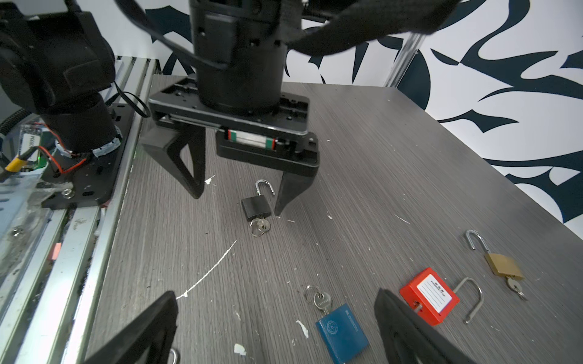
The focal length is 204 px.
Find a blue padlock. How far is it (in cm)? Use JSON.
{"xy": [342, 334], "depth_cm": 18.8}
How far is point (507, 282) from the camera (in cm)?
26.7
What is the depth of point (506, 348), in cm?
21.9
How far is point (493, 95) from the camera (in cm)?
48.7
